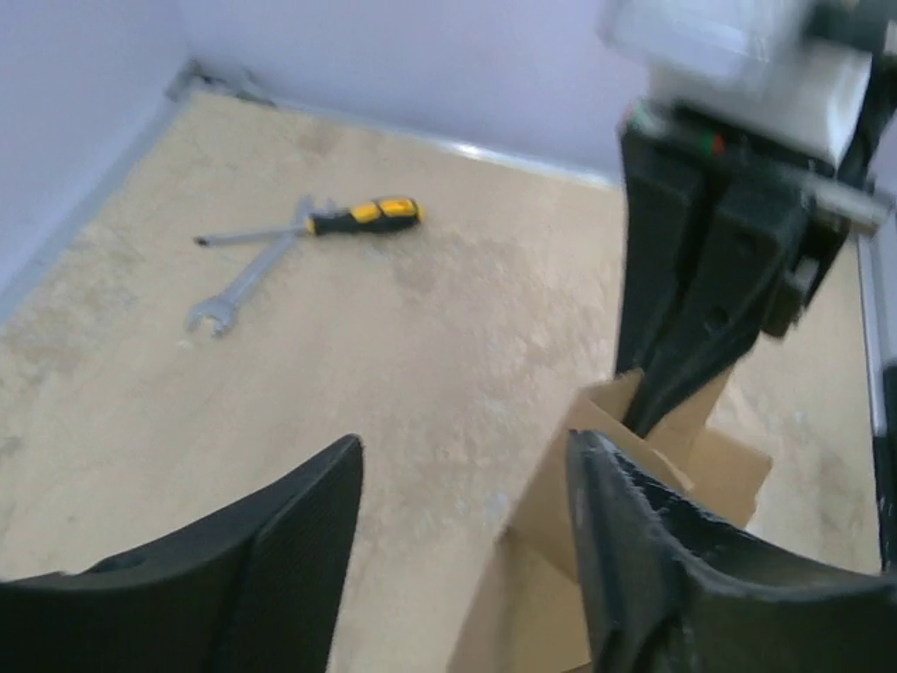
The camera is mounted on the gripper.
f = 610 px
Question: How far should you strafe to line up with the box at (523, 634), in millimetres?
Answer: It comes to 13 millimetres right.

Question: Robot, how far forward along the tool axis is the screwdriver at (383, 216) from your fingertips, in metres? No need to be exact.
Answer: 0.36 metres from the fingertips.

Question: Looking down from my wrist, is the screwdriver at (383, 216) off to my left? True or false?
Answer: true

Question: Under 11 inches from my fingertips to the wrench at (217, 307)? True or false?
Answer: false

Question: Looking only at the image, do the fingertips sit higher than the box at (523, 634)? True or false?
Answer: True.

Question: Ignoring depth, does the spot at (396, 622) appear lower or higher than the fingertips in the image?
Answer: In the image, the spot at (396, 622) appears lower than the fingertips.

